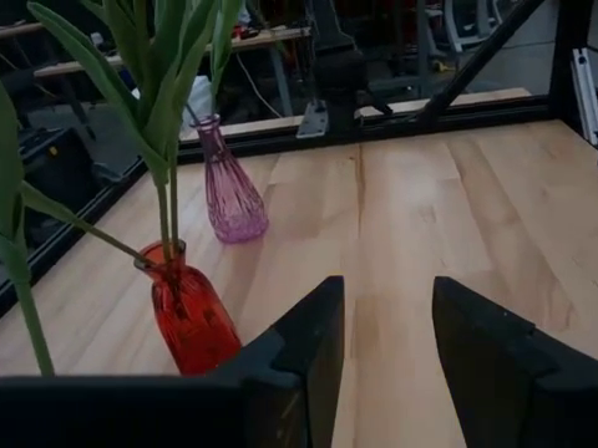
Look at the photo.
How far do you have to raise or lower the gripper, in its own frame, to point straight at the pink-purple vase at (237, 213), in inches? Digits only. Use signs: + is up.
-3.7
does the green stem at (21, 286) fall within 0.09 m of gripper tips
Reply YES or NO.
NO
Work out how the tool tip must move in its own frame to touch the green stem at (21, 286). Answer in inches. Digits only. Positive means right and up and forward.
[-5.9, -1.0, 2.0]
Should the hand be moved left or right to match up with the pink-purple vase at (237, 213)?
left
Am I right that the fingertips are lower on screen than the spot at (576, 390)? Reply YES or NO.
NO
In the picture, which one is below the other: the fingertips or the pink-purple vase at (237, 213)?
the fingertips
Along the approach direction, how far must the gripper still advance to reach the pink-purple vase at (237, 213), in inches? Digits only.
14.3
